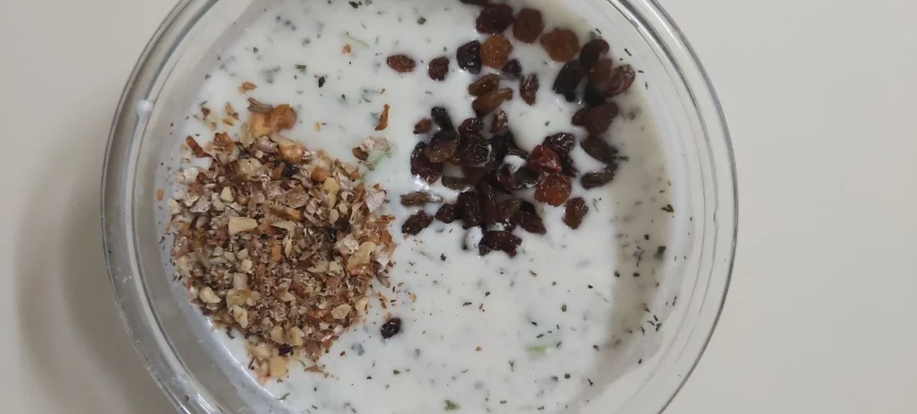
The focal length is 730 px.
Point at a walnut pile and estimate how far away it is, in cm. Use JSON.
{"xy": [278, 239], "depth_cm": 24.2}
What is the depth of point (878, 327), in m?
0.268
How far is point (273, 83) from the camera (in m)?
0.239
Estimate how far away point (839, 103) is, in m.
0.256
